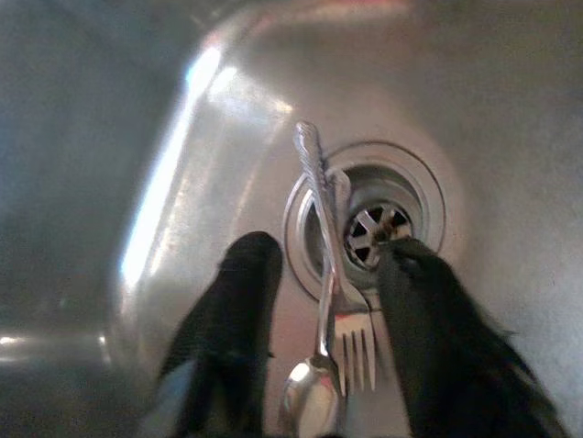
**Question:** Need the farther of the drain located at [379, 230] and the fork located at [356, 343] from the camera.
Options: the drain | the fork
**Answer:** the drain

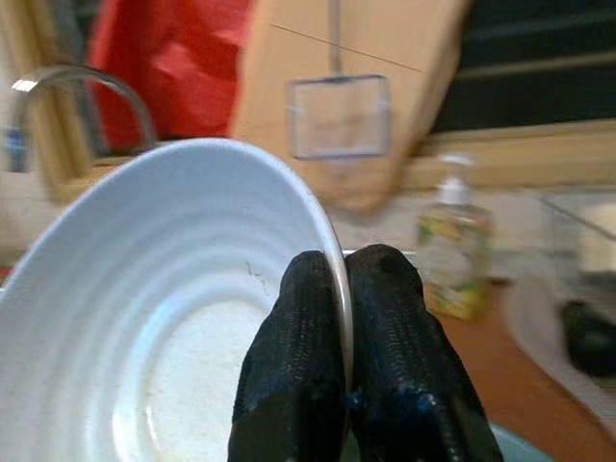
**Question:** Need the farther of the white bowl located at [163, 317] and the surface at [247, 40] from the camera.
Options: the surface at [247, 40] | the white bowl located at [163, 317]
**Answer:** the surface at [247, 40]

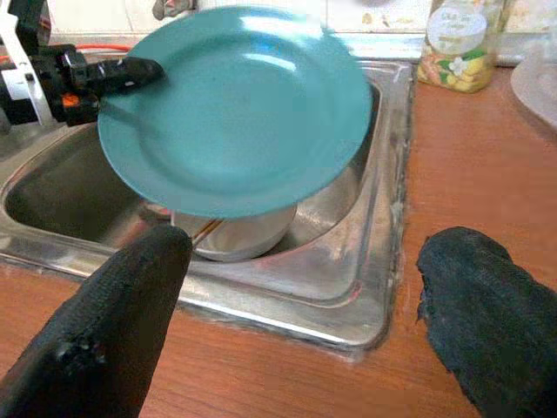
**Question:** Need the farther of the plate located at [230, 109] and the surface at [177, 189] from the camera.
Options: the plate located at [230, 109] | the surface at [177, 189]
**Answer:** the plate located at [230, 109]

